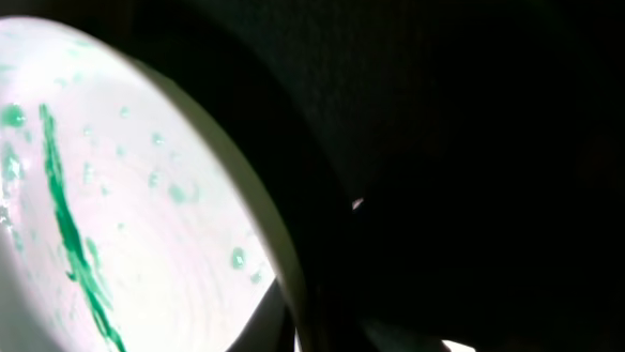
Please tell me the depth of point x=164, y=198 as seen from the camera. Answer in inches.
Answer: It's about 4.7 in away.
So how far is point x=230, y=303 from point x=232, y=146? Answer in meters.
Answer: About 0.053 m.
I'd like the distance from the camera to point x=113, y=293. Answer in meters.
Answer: That's 0.143 m.
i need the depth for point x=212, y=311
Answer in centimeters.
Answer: Somewhere near 12.0 cm.
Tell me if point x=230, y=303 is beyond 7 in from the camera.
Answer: No
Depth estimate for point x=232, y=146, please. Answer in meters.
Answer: Maybe 0.104 m.
